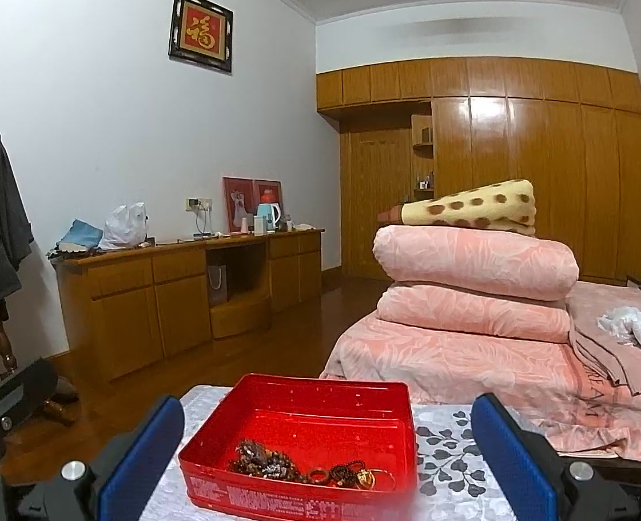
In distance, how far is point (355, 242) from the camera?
168.65 inches

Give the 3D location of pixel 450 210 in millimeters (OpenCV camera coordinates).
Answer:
(400, -161, 1038)

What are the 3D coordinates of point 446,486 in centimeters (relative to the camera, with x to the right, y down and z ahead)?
(14.8, 26.0, 32.9)

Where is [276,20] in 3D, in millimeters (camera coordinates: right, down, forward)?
(-460, -2497, 3006)

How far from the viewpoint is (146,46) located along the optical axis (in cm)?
186.7

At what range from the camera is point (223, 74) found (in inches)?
100.01

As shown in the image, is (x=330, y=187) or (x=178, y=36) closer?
(x=178, y=36)

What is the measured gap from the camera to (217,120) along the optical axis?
2548mm

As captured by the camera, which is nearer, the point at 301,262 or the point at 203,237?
the point at 203,237

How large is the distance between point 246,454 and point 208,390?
0.794 ft

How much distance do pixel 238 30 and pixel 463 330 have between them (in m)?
3.024

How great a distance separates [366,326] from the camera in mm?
1070

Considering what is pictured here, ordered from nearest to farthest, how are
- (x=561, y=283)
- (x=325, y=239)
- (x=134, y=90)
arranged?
(x=561, y=283) < (x=134, y=90) < (x=325, y=239)

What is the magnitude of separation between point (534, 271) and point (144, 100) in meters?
2.344

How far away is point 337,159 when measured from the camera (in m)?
4.260

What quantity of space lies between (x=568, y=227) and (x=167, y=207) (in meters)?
3.343

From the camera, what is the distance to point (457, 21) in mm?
2889

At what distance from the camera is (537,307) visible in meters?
0.892

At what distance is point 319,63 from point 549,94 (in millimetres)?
2531

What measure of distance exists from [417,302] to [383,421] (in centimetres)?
60.4

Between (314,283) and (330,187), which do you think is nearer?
(314,283)

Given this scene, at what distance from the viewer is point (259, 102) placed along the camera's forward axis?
2961 mm

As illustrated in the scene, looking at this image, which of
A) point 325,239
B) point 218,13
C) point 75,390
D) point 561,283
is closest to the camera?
point 561,283
